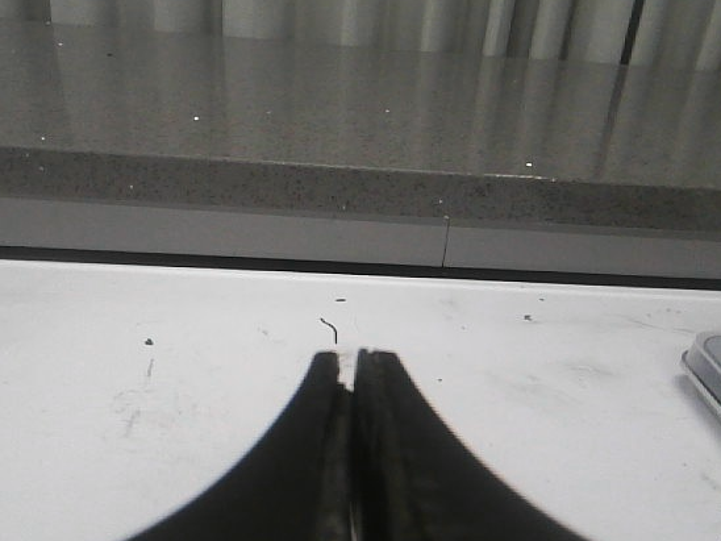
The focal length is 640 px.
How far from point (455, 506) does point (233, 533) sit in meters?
0.024

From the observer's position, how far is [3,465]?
1.095 feet

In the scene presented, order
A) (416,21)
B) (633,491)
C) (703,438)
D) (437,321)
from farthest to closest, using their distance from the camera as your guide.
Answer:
(416,21)
(437,321)
(703,438)
(633,491)

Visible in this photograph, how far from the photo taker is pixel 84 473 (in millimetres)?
333

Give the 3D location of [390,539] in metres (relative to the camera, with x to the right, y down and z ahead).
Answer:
(0.003, 0.029, 0.072)

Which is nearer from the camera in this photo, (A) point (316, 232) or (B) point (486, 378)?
(B) point (486, 378)

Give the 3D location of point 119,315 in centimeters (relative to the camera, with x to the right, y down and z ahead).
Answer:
(-17.4, 3.2, 46.8)

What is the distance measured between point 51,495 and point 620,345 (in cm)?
38.1

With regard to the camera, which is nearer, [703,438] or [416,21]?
[703,438]

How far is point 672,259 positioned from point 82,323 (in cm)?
47.7

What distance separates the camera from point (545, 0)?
106.2cm

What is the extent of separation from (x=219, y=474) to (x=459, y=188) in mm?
290

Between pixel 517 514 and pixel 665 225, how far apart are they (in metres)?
0.526

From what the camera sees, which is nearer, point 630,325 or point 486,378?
point 486,378

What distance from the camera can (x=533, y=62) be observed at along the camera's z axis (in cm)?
104.7

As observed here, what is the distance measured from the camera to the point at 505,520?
69 millimetres

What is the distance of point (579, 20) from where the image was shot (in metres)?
1.100

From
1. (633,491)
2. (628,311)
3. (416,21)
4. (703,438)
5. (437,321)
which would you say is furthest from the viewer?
(416,21)

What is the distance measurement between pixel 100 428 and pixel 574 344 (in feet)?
1.058

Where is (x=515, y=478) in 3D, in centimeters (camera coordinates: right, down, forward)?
(8.3, 11.2, 35.2)

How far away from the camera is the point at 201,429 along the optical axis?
36.7cm

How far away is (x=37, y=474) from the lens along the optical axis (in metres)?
0.330

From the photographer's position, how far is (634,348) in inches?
18.78
